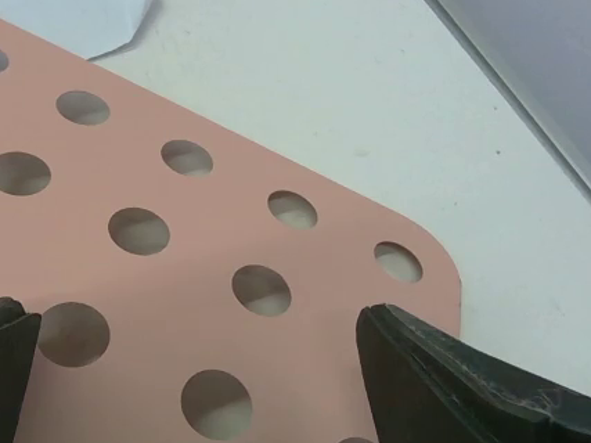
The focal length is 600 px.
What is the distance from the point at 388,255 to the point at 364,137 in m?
0.067

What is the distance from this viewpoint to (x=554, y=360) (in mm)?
237

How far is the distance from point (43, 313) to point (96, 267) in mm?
22

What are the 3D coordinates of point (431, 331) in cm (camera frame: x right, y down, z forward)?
(2.6, 2.2, 12.3)

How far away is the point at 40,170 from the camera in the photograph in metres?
0.194

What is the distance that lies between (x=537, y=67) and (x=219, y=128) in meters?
0.213

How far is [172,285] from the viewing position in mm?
179

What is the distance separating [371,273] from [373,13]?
0.172m

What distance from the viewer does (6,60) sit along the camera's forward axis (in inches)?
8.63

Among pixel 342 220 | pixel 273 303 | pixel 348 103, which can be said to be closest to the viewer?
pixel 273 303

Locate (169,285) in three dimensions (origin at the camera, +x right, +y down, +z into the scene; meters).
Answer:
(-0.038, 0.020, 0.179)

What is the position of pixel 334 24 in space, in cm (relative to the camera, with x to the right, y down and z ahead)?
(1.9, -10.1, 31.8)

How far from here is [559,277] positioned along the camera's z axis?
0.259 m

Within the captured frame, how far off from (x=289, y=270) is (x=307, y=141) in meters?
0.085

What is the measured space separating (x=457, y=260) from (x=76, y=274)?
0.152 metres

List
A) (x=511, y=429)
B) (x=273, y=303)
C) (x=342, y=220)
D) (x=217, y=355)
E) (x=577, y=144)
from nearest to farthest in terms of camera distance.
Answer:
(x=511, y=429)
(x=217, y=355)
(x=273, y=303)
(x=342, y=220)
(x=577, y=144)

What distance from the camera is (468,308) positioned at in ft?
0.790

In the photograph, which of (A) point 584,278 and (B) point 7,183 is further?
(A) point 584,278

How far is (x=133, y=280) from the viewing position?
0.176m

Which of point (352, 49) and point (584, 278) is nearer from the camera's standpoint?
point (584, 278)

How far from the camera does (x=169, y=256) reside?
7.35 inches

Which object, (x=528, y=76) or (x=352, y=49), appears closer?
(x=352, y=49)

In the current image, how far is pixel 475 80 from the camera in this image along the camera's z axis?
0.317 m
